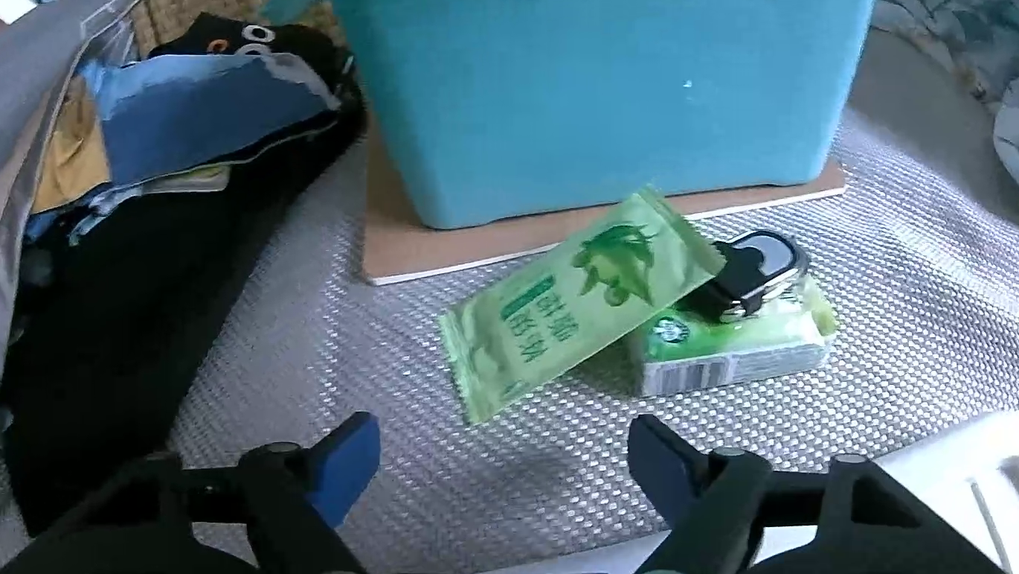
- What's the distance between the blue bin located at (583, 73) and the tissue pack located at (733, 346) in cm? Round it.
- 11 centimeters
- How long is it, the green sachet located at (577, 302) in cm? Round it.
- 10 centimeters
- Estimate the distance from the camera to the green sachet located at (577, 302). I need it in cm. Round it.
- 20 centimeters
- For this image, determine the depth of the blue bin located at (583, 73). I need it in cm. Round it.
- 20 centimeters
